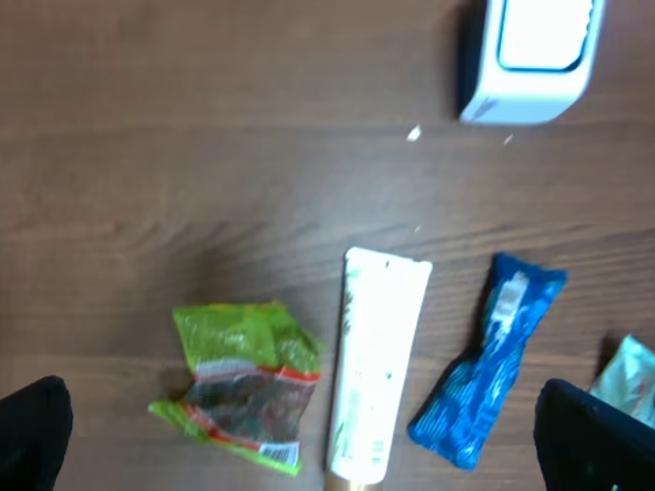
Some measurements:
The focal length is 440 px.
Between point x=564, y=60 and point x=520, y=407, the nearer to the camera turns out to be point x=564, y=60.
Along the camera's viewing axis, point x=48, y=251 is 15.2 inches out.
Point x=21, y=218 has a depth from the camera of 15.2 inches.
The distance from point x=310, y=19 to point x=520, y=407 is 16.2 inches.
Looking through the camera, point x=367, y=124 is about 16.4 inches away.
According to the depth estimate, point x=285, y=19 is 16.3 inches from the camera.
